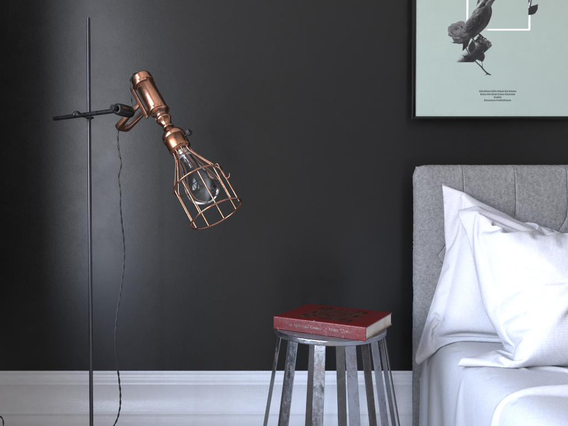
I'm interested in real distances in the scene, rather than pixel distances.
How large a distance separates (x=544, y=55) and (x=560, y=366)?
1454 millimetres

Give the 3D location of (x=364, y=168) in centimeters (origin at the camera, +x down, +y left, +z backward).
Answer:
(-26, -38, -234)

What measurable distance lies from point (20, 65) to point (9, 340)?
1312 millimetres

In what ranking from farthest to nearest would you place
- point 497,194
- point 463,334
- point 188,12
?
point 188,12 > point 497,194 > point 463,334

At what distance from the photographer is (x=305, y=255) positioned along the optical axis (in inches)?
92.4

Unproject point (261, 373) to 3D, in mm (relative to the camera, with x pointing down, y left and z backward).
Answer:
(721, 107, -2351)

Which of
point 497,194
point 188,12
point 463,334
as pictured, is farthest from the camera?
point 188,12

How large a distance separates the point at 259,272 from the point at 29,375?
3.96 ft

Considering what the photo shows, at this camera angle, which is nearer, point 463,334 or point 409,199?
point 463,334

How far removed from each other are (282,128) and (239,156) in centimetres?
24

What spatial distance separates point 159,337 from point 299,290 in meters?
0.71

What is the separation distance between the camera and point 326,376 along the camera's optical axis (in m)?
2.35

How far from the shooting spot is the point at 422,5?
2274mm

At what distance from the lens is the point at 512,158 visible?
234 centimetres

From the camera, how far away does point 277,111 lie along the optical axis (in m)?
2.33

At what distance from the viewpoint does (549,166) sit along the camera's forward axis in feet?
7.22

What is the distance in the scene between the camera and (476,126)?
7.66 feet

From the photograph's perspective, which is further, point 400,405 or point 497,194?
point 400,405

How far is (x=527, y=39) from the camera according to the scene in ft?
7.47

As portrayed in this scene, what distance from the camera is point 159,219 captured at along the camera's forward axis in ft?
7.69

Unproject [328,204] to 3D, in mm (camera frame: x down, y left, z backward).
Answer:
(-88, -210, -2343)

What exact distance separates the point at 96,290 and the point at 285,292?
90 centimetres
